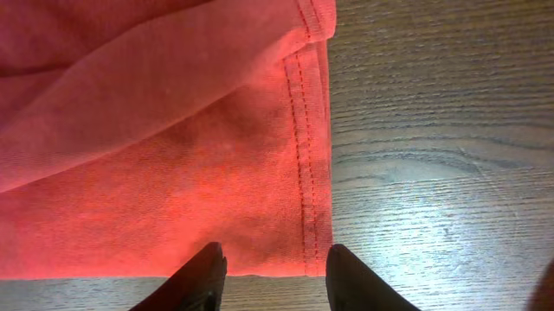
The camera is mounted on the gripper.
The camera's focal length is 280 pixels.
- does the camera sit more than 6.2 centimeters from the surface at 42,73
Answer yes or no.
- Yes.
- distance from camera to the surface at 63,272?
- 16 centimeters.
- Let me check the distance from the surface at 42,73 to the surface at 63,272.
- 11 centimeters.
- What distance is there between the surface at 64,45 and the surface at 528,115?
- 22 centimeters.
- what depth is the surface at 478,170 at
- 14 centimeters.
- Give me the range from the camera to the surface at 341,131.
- 14 centimeters.
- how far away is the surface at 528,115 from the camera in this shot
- 13 centimeters.
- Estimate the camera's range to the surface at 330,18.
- 11 centimeters.
